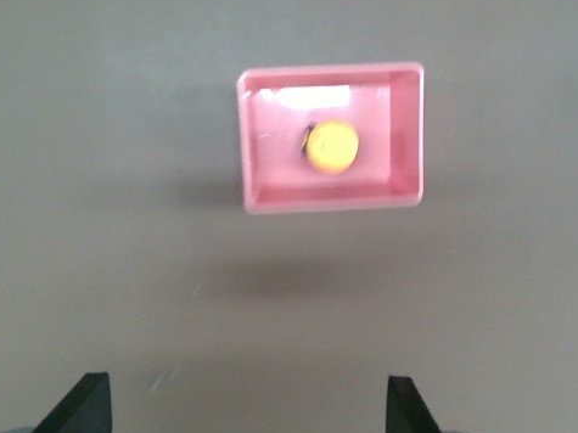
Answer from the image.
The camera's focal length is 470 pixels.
Find the depth of the yellow button seen at column 331, row 148. In inches, please. Answer in JSON.
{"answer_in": 14.1}
does the surface at column 49, row 214 exceed 20 inches in distance from the camera
Answer in JSON.
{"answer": false}
how far between the surface at column 107, row 310 and the surface at column 281, row 44
In inches, please. Answer in JSON.
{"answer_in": 11.9}
